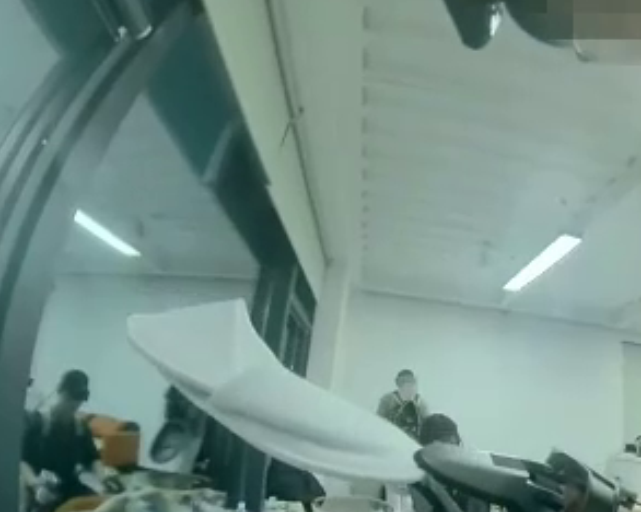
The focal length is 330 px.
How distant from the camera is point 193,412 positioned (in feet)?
9.873

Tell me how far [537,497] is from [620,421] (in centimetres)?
527.1

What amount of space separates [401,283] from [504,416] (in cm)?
220.6

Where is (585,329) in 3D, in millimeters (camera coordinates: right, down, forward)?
(3776, 835, 3738)

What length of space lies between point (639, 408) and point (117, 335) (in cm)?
781.6

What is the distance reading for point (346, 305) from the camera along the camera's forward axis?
3.462 metres

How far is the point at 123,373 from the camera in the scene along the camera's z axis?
429.4 cm

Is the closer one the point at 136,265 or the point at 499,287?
the point at 499,287

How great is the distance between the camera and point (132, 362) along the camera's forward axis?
14.292 ft

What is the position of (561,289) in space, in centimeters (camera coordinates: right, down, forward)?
(289.5, 25.2, 338.8)

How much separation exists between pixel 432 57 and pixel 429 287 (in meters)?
2.964

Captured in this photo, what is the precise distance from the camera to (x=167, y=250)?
4.408 metres

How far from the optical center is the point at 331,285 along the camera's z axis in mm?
3433

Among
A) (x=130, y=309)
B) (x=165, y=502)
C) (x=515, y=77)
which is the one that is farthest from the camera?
(x=130, y=309)

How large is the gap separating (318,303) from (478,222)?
1.705 m

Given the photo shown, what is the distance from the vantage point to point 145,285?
16.053 ft

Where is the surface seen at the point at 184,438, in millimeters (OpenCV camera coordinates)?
(-1408, 1670, 2873)

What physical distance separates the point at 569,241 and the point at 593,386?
291.8 cm

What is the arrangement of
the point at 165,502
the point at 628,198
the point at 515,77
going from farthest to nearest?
the point at 628,198, the point at 515,77, the point at 165,502

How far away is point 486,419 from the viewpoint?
3358 mm

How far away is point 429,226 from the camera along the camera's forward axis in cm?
307.3

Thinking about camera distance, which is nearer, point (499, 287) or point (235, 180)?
point (235, 180)
